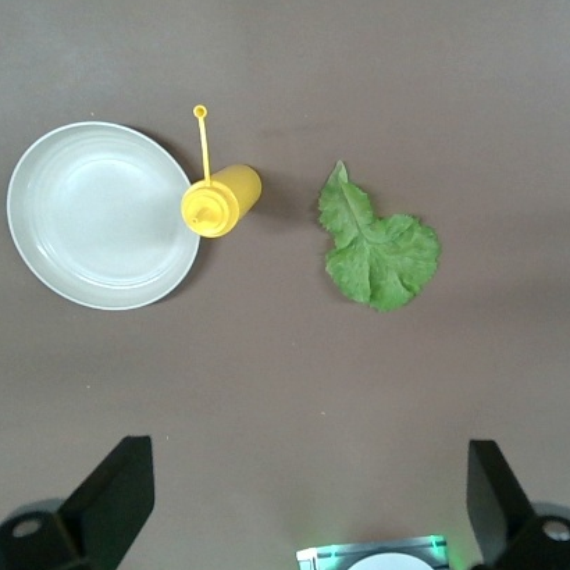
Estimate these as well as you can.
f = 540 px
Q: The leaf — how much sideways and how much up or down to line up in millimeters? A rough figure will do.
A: Right 50 millimeters, then up 6 millimeters.
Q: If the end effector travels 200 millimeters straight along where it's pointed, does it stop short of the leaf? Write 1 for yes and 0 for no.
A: 1
